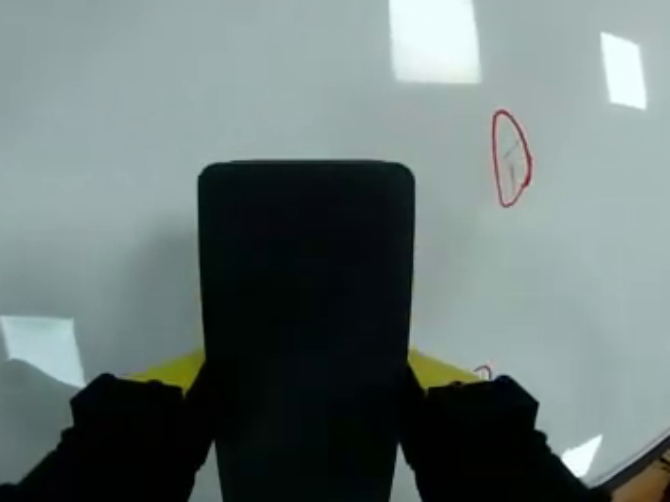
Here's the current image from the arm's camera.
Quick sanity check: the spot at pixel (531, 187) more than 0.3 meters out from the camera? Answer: No
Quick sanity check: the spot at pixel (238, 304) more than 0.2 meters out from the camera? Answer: No
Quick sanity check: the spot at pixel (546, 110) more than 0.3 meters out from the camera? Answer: No
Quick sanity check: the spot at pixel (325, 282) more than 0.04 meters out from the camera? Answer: Yes
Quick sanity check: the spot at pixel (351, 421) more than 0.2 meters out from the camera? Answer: No
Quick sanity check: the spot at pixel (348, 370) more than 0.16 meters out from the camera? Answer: No
